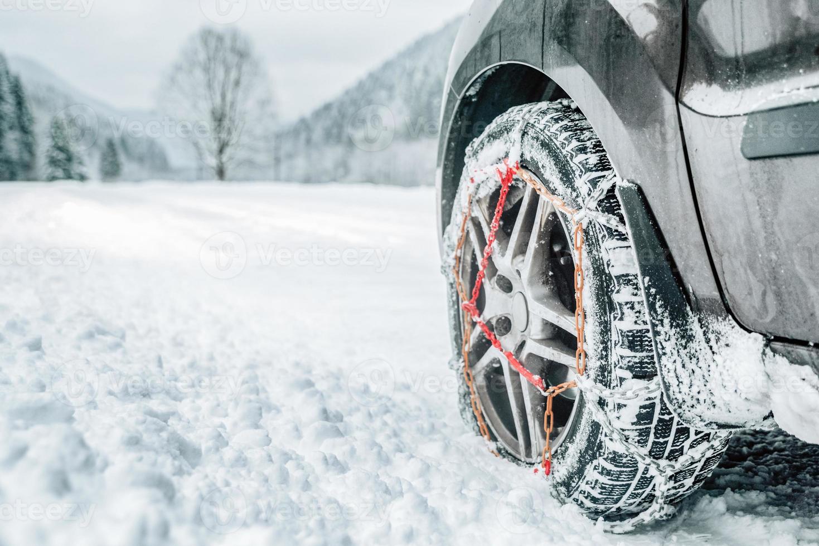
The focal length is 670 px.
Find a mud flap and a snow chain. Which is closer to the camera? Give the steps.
Mud flap: pixel (677, 331), depth ~ 95.5 cm
Snow chain: pixel (580, 354), depth ~ 112.3 cm
Compare the depths: 95.5 < 112.3
Answer: mud flap
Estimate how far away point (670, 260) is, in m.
0.953
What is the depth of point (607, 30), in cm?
99.2
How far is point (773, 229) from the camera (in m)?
0.826
